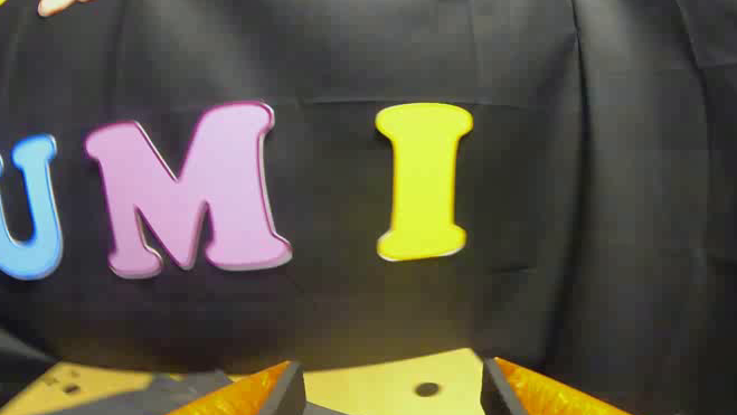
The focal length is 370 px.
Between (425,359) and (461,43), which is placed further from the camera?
(425,359)

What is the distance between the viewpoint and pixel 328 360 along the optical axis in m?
0.71

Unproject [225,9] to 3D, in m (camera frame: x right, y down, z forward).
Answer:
(-0.267, -0.410, 0.523)

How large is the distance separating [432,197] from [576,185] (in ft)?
1.06

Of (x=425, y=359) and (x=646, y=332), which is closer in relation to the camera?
(x=646, y=332)

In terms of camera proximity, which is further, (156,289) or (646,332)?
(156,289)

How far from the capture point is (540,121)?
0.63 metres

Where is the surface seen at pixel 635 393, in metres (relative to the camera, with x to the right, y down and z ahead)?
(0.548, 0.438, 0.487)

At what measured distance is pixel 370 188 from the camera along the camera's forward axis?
626 millimetres

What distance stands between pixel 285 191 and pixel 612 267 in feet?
2.16

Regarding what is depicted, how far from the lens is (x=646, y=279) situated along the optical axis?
1.683 feet

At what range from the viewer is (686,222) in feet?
1.41

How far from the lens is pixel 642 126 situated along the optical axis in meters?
0.49

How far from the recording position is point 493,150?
2.075 feet

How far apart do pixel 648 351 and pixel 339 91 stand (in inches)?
32.10

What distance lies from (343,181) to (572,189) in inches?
18.51

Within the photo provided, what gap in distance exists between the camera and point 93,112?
533 mm

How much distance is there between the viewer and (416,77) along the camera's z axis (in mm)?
585

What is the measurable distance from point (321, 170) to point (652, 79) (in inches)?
24.66

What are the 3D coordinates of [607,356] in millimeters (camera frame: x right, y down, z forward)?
(517, 368, 586)

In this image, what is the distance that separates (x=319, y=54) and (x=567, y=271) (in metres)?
0.72
